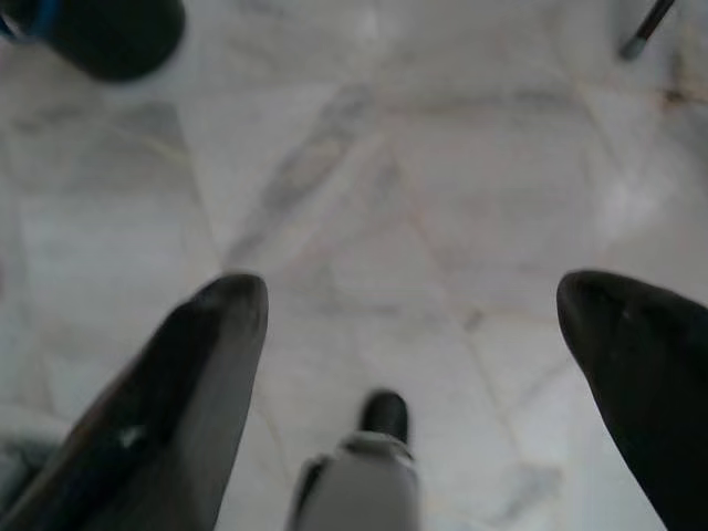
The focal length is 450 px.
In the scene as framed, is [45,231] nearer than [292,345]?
No

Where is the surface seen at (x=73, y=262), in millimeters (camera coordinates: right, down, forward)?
(-495, 4, 802)

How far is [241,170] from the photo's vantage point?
74.9cm

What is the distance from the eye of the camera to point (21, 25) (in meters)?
0.713

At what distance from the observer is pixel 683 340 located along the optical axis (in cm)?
6.5

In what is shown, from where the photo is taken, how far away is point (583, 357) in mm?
91

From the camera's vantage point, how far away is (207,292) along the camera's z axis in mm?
81

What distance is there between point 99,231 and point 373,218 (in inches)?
19.51

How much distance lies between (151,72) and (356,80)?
387mm

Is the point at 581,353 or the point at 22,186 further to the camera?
the point at 22,186

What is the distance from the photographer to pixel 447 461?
62.3 centimetres

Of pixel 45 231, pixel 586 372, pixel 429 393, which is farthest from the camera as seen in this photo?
pixel 45 231

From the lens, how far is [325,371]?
65.9cm

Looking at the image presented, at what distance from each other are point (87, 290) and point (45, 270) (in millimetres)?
93

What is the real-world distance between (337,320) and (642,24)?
0.638 m

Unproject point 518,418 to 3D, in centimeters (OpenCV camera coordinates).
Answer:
(22.9, 21.8, 61.9)

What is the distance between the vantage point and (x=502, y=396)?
62.6cm

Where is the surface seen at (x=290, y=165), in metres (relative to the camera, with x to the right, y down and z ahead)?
(-0.099, -0.153, 0.727)

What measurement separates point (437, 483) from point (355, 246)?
35.4 cm

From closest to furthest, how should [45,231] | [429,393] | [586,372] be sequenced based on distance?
1. [586,372]
2. [429,393]
3. [45,231]

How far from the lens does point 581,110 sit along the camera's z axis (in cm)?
68.1

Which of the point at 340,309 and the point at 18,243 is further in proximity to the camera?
the point at 18,243

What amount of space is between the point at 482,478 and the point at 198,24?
2.899ft
